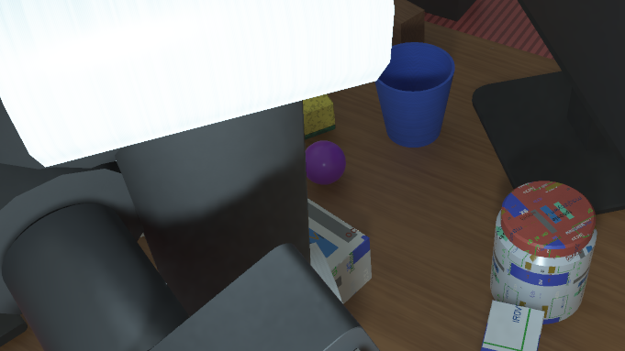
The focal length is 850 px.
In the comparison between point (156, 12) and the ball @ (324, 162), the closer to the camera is point (156, 12).
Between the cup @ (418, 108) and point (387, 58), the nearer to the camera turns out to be point (387, 58).
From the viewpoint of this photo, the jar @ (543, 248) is 689 mm away.
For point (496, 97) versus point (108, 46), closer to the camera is point (108, 46).
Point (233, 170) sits 316 mm from the camera.
